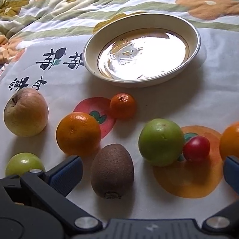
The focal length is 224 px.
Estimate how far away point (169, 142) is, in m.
0.24
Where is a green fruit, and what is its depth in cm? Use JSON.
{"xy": [161, 141], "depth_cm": 23.7}
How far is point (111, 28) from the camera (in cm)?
42.4
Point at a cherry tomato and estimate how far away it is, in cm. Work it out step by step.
Location: (197, 148)
Edge pixels: (194, 162), (198, 135)
Size in pixels = sqrt((198 - 194)**2 + (162 - 135)**2) = 27 px
Actual size ~ 3.1 cm
Distance from the camera = focal length * actual size / size in pixels = 224 * 3.1 / 27 = 25.7 cm
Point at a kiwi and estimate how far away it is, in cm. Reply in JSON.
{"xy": [113, 171], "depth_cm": 22.7}
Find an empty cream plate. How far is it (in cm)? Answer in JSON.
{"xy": [89, 55], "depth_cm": 37.5}
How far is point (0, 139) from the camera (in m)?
0.32
